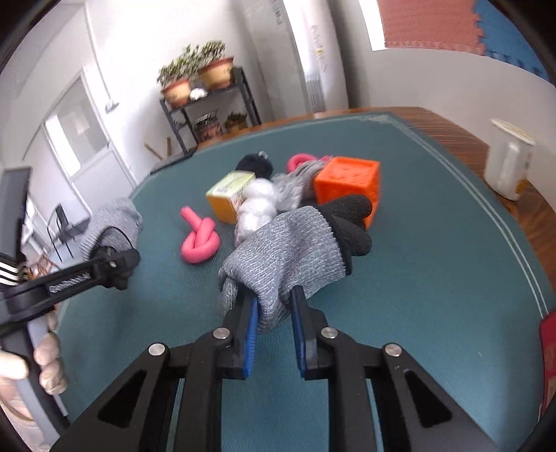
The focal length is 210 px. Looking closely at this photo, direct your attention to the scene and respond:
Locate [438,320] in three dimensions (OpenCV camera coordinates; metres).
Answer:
(0.126, 0.063, 0.117)

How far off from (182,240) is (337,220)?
217 millimetres

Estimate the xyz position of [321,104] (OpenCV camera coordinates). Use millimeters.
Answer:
(279, -762, 1030)

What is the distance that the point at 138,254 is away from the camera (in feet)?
0.592

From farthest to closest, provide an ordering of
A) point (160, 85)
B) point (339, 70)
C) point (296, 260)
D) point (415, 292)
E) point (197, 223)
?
point (160, 85) > point (339, 70) > point (197, 223) > point (415, 292) > point (296, 260)

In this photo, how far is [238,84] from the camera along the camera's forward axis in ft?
3.600

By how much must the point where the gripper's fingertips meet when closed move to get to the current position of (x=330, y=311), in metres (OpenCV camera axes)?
(0.043, 0.020, 0.025)

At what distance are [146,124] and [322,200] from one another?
2057 mm

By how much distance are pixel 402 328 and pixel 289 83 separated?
1.309 m

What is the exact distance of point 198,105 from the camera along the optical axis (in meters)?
1.405

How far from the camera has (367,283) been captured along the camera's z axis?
0.161 metres

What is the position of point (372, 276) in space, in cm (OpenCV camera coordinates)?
(8.4, 3.2, 16.4)

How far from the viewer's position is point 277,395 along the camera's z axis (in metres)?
0.118

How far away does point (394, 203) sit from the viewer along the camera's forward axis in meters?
0.215

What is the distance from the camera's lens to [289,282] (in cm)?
11.3

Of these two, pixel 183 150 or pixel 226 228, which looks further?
pixel 183 150

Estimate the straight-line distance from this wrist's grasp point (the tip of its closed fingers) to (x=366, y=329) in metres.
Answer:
0.074

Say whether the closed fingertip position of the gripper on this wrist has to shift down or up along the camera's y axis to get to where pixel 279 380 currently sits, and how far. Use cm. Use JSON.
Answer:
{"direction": "down", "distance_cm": 6.3}

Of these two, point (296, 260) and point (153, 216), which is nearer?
point (296, 260)

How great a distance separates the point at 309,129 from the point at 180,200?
329 mm

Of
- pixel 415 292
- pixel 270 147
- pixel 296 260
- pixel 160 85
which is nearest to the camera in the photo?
pixel 296 260

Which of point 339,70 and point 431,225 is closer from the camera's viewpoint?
point 431,225

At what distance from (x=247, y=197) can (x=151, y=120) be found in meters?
1.950

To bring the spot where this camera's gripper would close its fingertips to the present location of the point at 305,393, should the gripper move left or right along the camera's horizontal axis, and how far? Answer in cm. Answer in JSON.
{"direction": "right", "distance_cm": 2.1}

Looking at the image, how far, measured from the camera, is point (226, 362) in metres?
0.065

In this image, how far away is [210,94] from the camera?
3.749 ft

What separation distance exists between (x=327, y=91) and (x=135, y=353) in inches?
52.94
